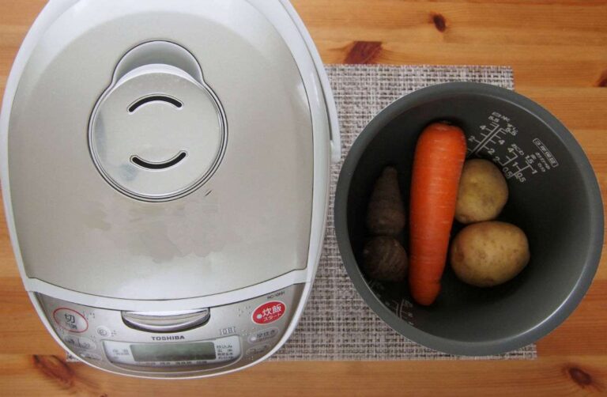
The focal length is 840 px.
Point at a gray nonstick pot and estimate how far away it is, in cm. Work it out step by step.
Position in the image: (529, 206)
Edges: (429, 88), (533, 339)
Size in pixels = √((533 - 429)² + (339 - 88)²) = 272 px
Physical size ≈ 24.8 cm
Distance from the camera = focal length · physical size / size in pixels = 840 · 24.8 / 272 = 76.6 cm
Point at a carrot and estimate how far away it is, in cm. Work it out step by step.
Position in the image: (432, 206)
Edges: (423, 304), (443, 124)
Size in pixels = √((443 - 423)² + (304 - 124)²) = 181 px
Physical size ≈ 17.5 cm
Distance from the camera = focal length · physical size / size in pixels = 840 · 17.5 / 181 = 81.2 cm
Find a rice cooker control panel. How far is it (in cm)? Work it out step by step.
Position in the image: (174, 334)
Edges: (60, 338), (288, 327)
Size in pixels = √((288 - 60)² + (338 - 327)²) = 228 px
Physical size ≈ 18.3 cm
Distance from the camera = focal length · physical size / size in pixels = 840 · 18.3 / 228 = 67.4 cm
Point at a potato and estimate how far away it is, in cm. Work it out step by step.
Position in the image: (489, 253)
Edges: (450, 261), (528, 245)
Size in pixels = √((528 - 450)² + (261 - 245)²) = 80 px
Physical size ≈ 7.5 cm
Distance from the camera = focal length · physical size / size in pixels = 840 · 7.5 / 80 = 78.8 cm
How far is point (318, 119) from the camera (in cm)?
66.3
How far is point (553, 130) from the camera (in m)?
0.722
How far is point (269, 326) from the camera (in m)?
0.682
